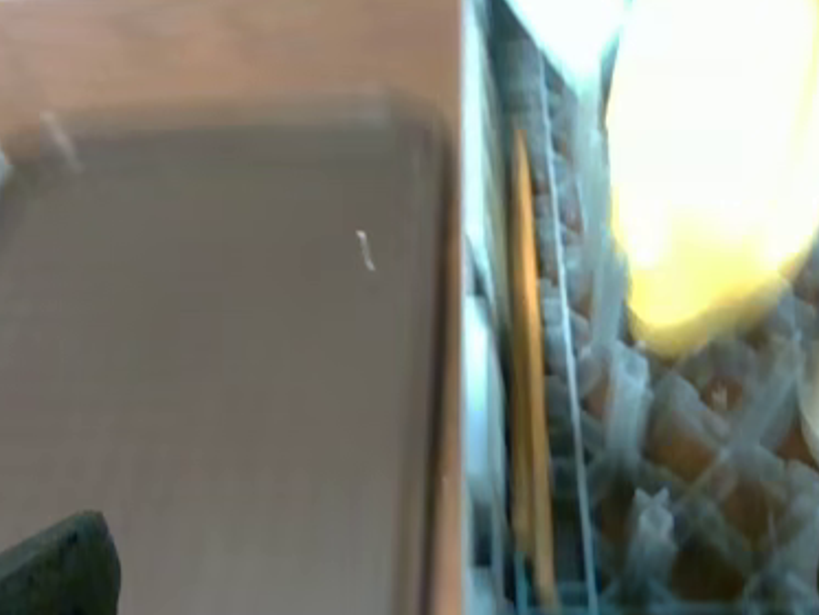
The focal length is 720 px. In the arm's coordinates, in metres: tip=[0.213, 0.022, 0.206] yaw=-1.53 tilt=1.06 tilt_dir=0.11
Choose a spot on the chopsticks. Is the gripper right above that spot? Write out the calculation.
Chopsticks: at (525, 337)
Where the gripper would land: below the picture
Gap right in the picture ~ 0.010 m
Gap up in the picture ~ 0.160 m
Picture right, in the arm's axes = (cos(yaw), sin(yaw)) = (cos(-1.53), sin(-1.53)) = (0.041, -0.999)
Picture up, in the arm's axes = (-sin(yaw), cos(yaw)) = (0.999, 0.041)
Move = gap right * picture right + gap up * picture up = 0.010 * (0.041, -0.999) + 0.160 * (0.999, 0.041) = (0.160, -0.003) m
Goal = tip + move = (0.213, 0.022) + (0.160, -0.003) = (0.373, 0.019) m
Length of the move = sqrt(0.160**2 + (-0.003)**2) = 0.160 m
Lined up (within 0.02 m)? 0.160 >= 0.02, so no
